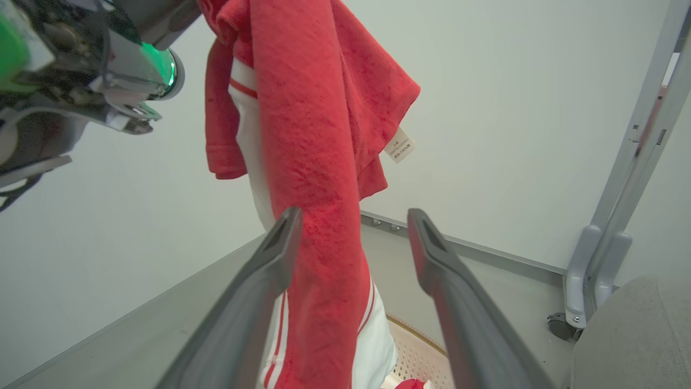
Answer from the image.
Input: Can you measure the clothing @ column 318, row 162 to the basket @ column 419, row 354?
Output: 20.6 in
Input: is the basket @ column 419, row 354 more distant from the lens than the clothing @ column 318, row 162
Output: yep
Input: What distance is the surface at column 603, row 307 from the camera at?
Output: 17.4 in
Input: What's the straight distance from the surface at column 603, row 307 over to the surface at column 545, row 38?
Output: 23.4 in
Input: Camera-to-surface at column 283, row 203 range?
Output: 5.1 in
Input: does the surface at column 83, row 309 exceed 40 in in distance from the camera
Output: nope
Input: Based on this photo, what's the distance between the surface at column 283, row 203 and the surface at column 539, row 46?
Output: 31.0 in
